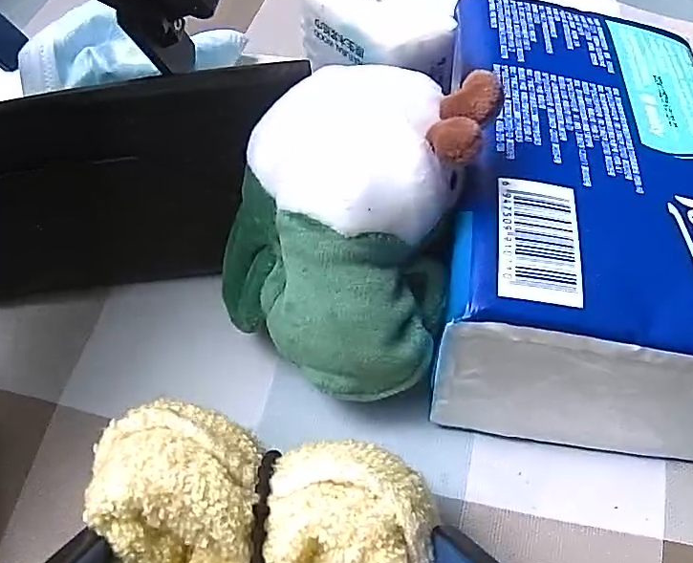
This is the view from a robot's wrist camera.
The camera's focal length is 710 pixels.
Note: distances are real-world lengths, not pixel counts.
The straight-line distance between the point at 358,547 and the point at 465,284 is 2.8 inches.
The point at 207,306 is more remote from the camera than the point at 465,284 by 2.3 inches.
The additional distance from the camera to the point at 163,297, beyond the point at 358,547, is 4.3 inches.
